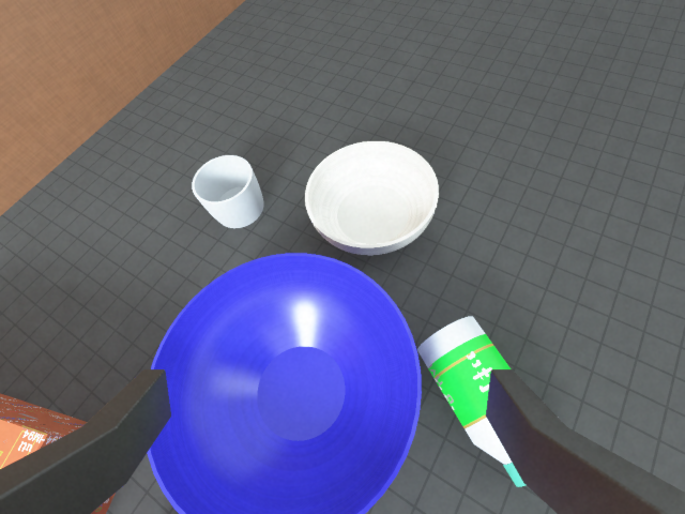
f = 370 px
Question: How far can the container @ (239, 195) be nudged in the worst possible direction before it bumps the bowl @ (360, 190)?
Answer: ~5 cm

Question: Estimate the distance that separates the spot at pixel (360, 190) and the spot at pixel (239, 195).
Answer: ~12 cm

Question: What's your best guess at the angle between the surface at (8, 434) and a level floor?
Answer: ~0 degrees

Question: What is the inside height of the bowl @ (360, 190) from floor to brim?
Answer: ~4 cm

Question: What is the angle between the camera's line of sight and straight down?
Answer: ~29 degrees

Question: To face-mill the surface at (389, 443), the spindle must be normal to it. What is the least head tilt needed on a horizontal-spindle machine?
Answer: ~35 degrees

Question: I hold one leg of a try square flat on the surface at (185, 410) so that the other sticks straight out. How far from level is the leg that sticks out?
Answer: ~38 degrees

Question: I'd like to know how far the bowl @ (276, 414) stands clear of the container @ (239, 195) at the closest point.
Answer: ~8 cm

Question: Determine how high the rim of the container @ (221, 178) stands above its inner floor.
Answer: ~4 cm

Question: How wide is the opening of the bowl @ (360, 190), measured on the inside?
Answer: ~11 cm

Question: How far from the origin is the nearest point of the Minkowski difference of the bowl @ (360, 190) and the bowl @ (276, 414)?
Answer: ~3 cm

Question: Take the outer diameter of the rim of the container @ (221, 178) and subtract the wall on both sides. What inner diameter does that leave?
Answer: ~5 cm

